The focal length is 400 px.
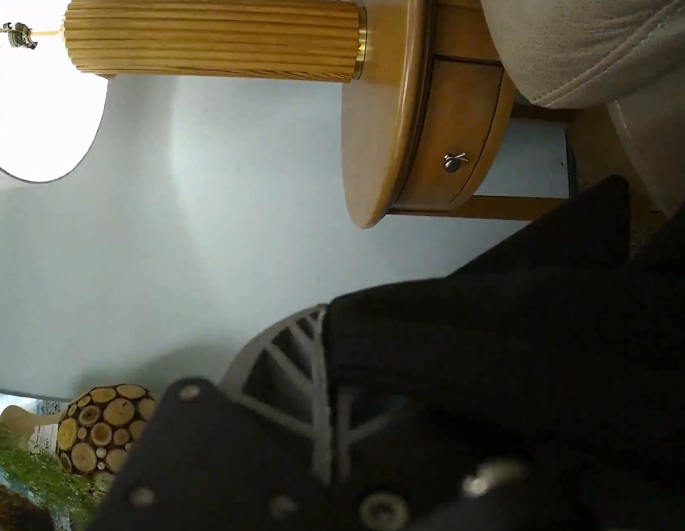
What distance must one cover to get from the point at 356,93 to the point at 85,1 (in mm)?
413

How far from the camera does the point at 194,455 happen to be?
66mm

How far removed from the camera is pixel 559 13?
14.7cm

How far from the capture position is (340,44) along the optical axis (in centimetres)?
51.2

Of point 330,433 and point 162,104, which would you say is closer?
point 330,433

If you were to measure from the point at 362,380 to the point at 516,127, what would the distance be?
3.466 ft

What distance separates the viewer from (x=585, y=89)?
0.173m

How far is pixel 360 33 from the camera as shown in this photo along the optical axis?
50.6cm

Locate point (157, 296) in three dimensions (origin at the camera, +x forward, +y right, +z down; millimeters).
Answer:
(866, -406, 75)

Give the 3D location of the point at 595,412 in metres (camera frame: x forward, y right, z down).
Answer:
(0.070, 0.046, 0.027)

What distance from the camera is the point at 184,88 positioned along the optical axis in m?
0.856

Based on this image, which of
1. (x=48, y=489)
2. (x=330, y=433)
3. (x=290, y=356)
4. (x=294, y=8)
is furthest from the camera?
(x=48, y=489)

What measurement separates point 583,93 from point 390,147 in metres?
0.238

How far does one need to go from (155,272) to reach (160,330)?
0.423 feet

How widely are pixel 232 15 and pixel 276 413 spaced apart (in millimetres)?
559

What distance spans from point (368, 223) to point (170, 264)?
546 millimetres

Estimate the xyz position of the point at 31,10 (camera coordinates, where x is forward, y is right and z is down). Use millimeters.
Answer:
(623, -622, -491)

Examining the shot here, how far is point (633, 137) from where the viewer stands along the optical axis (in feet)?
0.600

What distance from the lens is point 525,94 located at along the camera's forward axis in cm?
20.5

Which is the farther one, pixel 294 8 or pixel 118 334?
pixel 118 334

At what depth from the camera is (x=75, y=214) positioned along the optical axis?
0.834 metres

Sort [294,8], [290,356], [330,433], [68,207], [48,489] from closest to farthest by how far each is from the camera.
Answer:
[330,433], [290,356], [294,8], [48,489], [68,207]

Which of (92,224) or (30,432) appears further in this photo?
(92,224)
